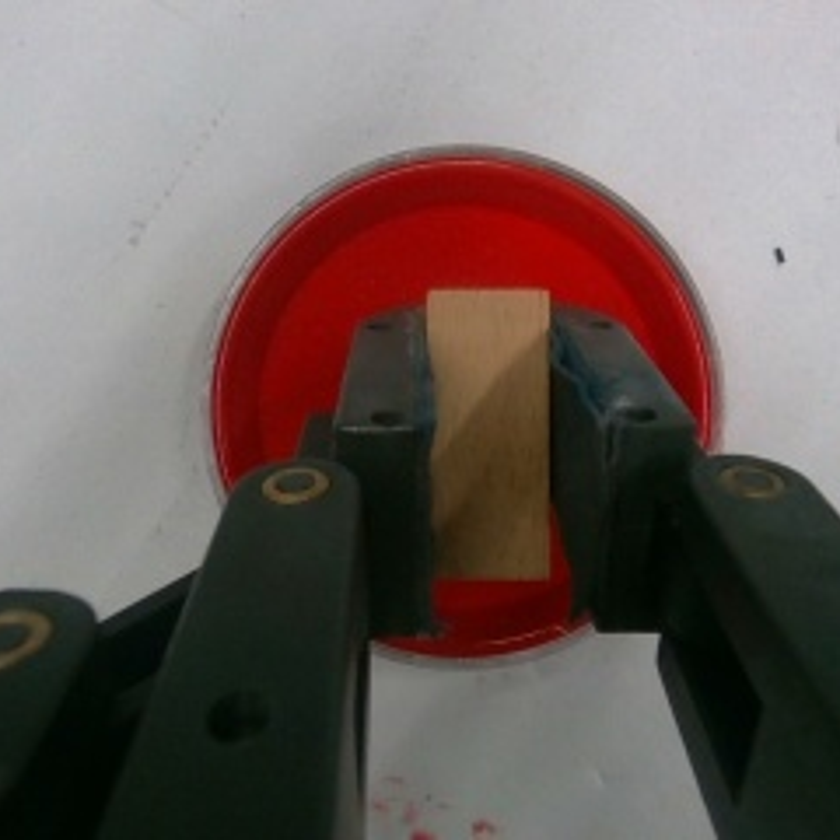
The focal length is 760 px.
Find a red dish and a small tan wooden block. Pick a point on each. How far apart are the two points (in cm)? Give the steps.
Red dish: at (463, 218), depth ≈ 11.8 cm
Small tan wooden block: at (488, 323), depth ≈ 9.8 cm
Offset across the image ≈ 1.9 cm
Depth offset = 11.8 − 9.8 = 2.0 cm
Straight-line distance = √(offset across the image² + depth offset²) = √(1.9² + 2.0²) = 2.8 cm
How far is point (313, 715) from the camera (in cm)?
5.0
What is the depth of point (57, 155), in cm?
13.3
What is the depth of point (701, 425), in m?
0.114
